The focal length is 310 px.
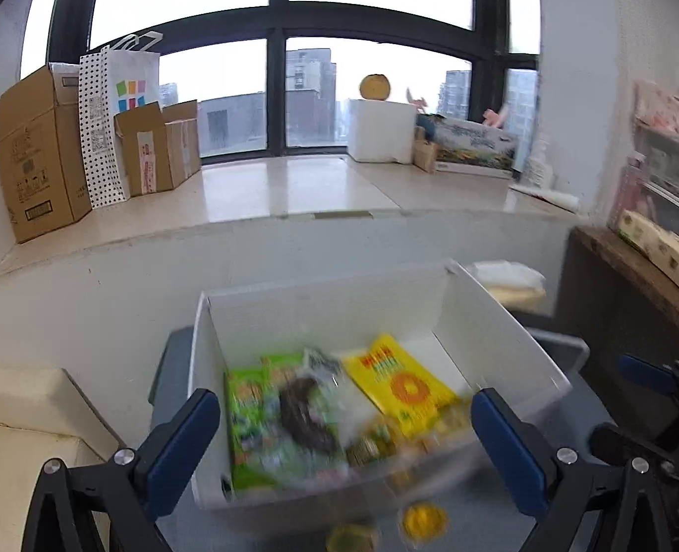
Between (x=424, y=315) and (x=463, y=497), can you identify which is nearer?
(x=463, y=497)

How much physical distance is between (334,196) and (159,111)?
435 mm

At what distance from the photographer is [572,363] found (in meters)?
0.31

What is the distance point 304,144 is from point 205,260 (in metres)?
0.65

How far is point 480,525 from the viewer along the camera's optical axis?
185mm

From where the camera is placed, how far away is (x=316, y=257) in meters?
0.48

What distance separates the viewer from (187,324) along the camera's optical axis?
1.587 feet

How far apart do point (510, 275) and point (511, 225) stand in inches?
9.27

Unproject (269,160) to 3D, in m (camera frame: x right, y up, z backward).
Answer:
(-0.204, 0.339, -0.831)

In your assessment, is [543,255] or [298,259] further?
[543,255]

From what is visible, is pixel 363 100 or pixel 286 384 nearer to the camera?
pixel 286 384

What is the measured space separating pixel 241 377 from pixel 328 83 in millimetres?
905

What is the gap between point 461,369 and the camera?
348mm

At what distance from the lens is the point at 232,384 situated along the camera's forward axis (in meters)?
0.30

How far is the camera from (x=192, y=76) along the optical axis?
0.71 m

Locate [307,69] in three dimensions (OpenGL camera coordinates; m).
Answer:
(-0.105, 0.652, -0.796)

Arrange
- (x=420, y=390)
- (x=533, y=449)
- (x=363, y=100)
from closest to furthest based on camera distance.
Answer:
1. (x=533, y=449)
2. (x=420, y=390)
3. (x=363, y=100)

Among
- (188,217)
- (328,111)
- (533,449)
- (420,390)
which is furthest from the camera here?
(328,111)

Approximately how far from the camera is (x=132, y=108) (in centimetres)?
47.7

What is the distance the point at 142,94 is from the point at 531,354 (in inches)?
38.72

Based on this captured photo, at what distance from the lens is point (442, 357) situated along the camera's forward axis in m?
0.37

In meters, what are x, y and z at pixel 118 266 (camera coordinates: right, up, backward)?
(-0.360, 0.025, -0.402)

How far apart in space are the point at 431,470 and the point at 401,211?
392mm
